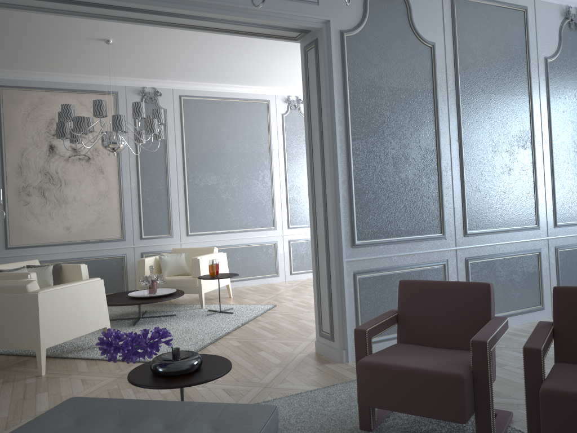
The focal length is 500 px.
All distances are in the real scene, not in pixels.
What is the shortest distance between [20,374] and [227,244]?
140 inches

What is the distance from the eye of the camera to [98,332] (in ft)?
14.6

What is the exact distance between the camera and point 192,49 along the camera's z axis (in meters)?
5.24

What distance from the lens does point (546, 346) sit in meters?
1.91

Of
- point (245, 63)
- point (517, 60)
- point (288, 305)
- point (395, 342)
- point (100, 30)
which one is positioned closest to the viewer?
point (395, 342)

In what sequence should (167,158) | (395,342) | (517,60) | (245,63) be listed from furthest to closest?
(167,158), (245,63), (517,60), (395,342)

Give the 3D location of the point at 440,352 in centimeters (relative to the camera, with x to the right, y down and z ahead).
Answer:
(68, 65, 224)

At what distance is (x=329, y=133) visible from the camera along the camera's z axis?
10.7 ft

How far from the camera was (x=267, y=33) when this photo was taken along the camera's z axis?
10.9 ft

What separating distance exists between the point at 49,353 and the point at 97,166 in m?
2.76

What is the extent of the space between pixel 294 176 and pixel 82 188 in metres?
2.85

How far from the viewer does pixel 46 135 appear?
19.0 ft

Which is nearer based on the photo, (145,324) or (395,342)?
(395,342)

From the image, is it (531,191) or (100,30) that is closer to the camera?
(531,191)

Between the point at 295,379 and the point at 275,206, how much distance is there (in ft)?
13.9

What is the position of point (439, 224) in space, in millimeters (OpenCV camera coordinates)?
(1099, 123, 3643)

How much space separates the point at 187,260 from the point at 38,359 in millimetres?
2691

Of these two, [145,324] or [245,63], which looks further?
[245,63]

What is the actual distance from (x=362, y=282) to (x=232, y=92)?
427 centimetres

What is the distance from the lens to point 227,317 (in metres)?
4.81

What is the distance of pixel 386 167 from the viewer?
344cm

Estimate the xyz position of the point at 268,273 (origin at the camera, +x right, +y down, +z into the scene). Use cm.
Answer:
(-28, 92, 700)

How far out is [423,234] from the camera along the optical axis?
357 cm
